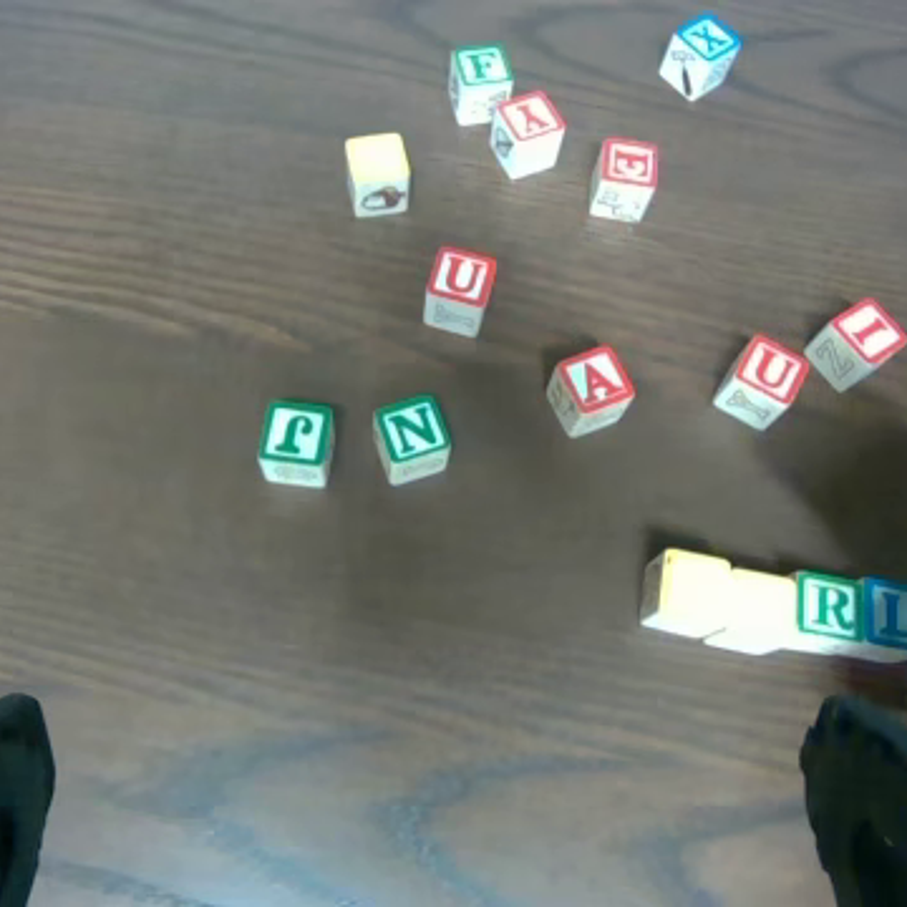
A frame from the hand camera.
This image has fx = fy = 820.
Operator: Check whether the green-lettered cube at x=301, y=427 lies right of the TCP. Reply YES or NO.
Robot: NO
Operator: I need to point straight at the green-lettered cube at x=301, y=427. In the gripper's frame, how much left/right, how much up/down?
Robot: left 5.5 cm and down 8.2 cm
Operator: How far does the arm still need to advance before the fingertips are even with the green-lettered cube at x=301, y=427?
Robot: 27.2 cm
